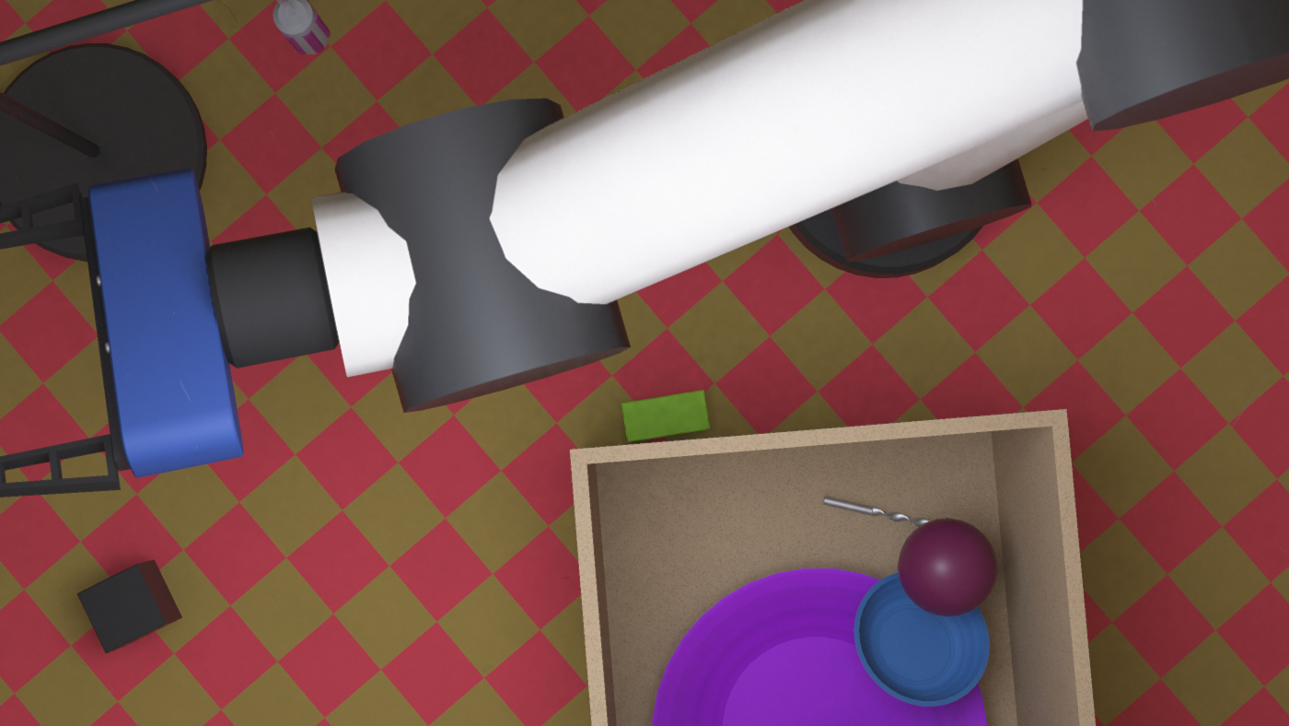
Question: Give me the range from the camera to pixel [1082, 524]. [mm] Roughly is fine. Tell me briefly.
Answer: 1109mm.

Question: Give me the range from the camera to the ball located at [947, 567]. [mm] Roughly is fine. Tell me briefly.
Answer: 1017mm.

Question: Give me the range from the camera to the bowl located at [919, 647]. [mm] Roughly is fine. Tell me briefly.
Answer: 1068mm.

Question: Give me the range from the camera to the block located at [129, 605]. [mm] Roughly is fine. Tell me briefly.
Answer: 1067mm.

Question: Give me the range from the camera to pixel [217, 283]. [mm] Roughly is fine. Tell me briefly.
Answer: 776mm.

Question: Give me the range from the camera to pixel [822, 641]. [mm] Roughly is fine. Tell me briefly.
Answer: 1099mm.

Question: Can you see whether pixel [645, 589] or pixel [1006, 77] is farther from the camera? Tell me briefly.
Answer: Pixel [645, 589], it's more distant.

